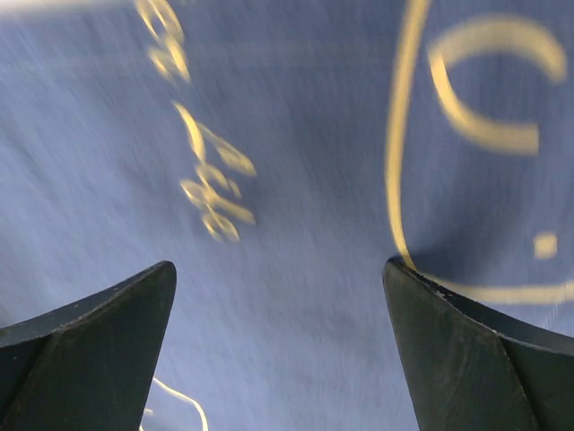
- Is the point at [267, 119] more in the foreground than the point at [214, 232]? Reply YES or NO.
- YES
- Is the point at [201, 391] more in the foreground than the point at [14, 217]? Reply YES or NO.
- NO
- Is the point at [480, 376] more in the foreground than the point at [554, 270]? Reply YES or NO.
- YES
- Looking at this photo, what's the depth of the point at [137, 163] in millimetres? Roughly is fine.
- 155 mm
- The point at [267, 119] and the point at [14, 217]: distance in millimetres? Roughly is fine.
- 194 mm
- What is the true 3D distance from the point at [214, 232] to the point at [137, 163] in millimetres? Roughly is fine.
- 46 mm
